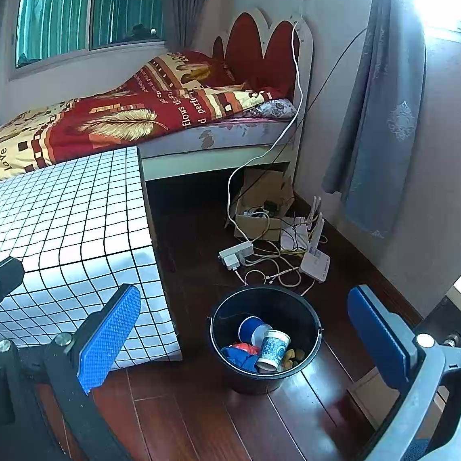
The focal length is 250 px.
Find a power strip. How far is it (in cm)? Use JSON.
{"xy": [237, 253], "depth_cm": 94.4}
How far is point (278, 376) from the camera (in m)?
0.388
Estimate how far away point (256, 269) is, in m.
0.943
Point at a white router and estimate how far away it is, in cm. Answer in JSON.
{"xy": [315, 261], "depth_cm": 94.0}
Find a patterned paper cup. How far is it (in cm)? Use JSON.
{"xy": [273, 350], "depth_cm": 50.8}
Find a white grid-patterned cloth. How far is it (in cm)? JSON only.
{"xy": [59, 227], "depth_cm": 40.6}
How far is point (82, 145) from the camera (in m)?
0.722
